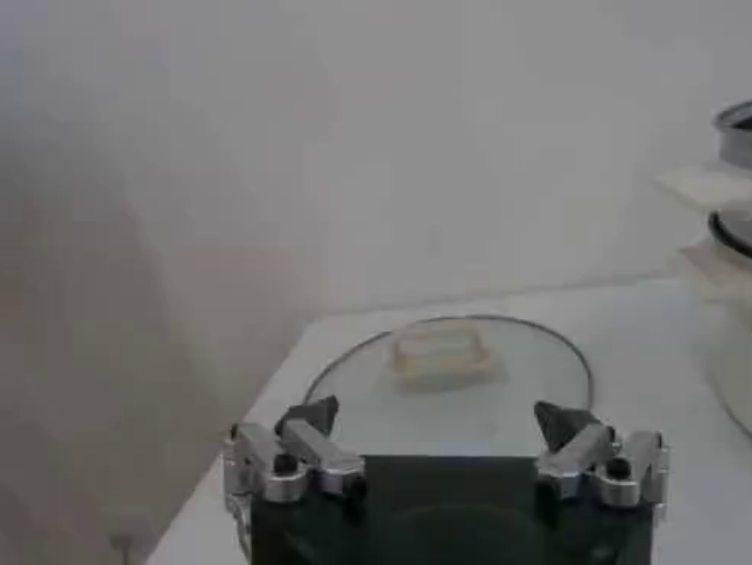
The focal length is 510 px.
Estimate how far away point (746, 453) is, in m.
0.353
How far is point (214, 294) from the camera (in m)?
0.747
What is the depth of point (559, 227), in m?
0.627
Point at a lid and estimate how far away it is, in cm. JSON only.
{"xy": [438, 387], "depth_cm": 50.4}
